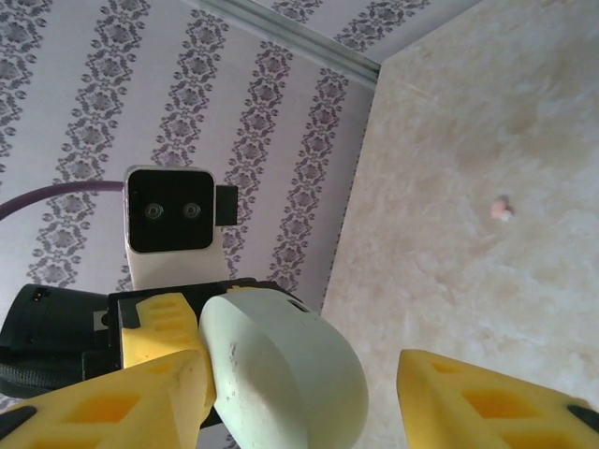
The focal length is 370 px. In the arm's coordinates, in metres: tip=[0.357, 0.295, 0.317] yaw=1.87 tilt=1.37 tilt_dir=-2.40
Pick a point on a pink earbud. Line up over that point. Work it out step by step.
Pink earbud: at (503, 209)
Spot straight below the gripper: (302, 367)
Error right in the image ≈ -0.091 m (as if seen from straight overhead; perspective puts the point's pixel right of the landing spot)
Error up in the image ≈ 0.224 m
Image right, in the arm's axes = (cos(yaw), sin(yaw)) = (cos(1.87), sin(1.87)) = (-0.295, 0.956)
Image up, in the arm's axes = (-sin(yaw), cos(yaw)) = (-0.956, -0.295)
Move = error right · image right + error up · image up = -0.091 · (-0.295, 0.956) + 0.224 · (-0.956, -0.295) = (-0.187, -0.153) m
New position = tip + move = (0.357, 0.295) + (-0.187, -0.153) = (0.170, 0.142) m
Distance to move = √((-0.187)² + (-0.153)²) = 0.242 m
Lined up before the move (within 0.02 m)? 0.242 ≥ 0.02, so no
